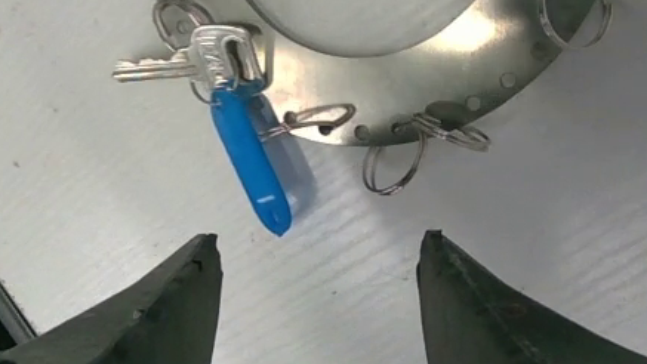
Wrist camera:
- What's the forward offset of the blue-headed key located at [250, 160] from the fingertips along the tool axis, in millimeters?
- 47 mm along the approach axis.
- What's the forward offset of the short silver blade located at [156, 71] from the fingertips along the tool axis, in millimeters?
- 79 mm along the approach axis.
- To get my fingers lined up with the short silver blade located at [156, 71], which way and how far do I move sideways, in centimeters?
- My estimate is 5.4 cm to the left.
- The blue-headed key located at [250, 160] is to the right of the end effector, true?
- no
